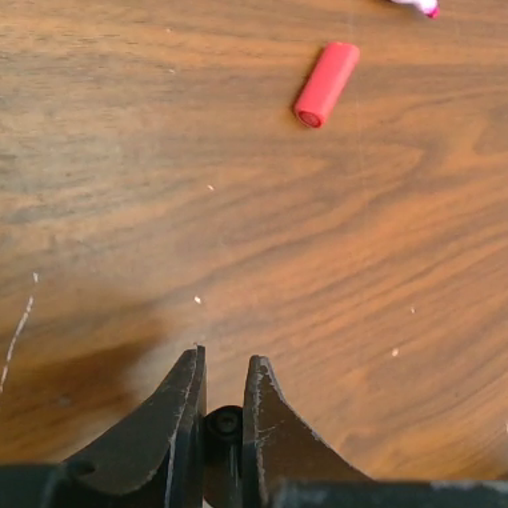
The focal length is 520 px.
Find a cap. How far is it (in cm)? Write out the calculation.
Location: (338, 60)
Endpoints: (305, 123), (346, 44)
Size in pixels = √((346 − 305)² + (123 − 44)²) = 89 px
Real size ≈ 3.1 cm
Depth = focal length × real size ÷ size in pixels = 520 × 3.1 ÷ 89 = 18.1 cm
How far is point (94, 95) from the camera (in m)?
0.148
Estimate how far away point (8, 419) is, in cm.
14.6
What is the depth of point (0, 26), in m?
0.133
